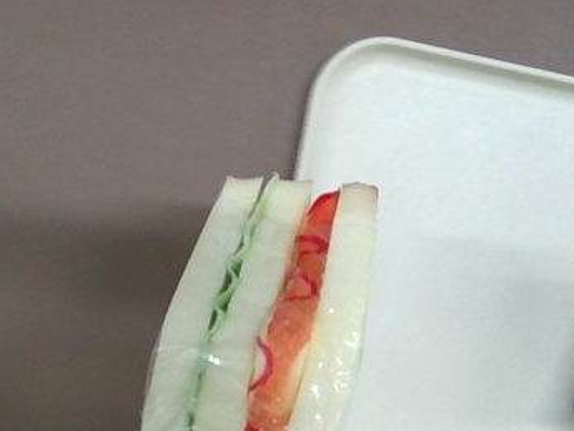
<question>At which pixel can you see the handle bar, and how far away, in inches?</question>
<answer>no handle bar visible</answer>
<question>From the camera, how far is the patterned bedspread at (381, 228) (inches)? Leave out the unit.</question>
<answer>patterned bedspread not visible</answer>
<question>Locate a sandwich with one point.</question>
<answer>(257, 390)</answer>
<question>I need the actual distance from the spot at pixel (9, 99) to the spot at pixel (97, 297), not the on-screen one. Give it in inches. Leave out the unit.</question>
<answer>4.2</answer>
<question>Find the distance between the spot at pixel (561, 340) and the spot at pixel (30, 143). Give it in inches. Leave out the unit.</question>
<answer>11.4</answer>
